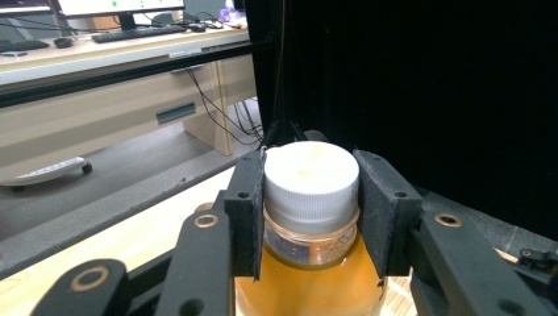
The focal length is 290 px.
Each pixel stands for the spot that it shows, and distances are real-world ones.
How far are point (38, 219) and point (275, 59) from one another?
138.5 centimetres

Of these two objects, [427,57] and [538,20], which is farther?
[427,57]

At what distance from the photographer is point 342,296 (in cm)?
7.8

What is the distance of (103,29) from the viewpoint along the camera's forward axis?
158.8cm

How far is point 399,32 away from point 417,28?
0.241 ft

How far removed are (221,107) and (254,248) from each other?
165.6 cm

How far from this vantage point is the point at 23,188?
5.182 ft

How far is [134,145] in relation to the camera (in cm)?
197.1

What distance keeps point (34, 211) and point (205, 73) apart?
1.107 meters

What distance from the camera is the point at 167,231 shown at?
1.532ft

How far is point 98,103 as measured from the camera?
4.046 ft

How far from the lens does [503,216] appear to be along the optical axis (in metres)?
1.126

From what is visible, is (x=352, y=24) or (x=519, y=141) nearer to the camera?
(x=519, y=141)

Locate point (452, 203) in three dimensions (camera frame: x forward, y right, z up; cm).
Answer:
(129.5, 79.6, -21.1)

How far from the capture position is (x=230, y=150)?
183.4 cm

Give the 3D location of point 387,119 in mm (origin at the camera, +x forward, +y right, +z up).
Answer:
(1337, 514, 179)

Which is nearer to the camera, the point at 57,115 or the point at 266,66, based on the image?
the point at 57,115
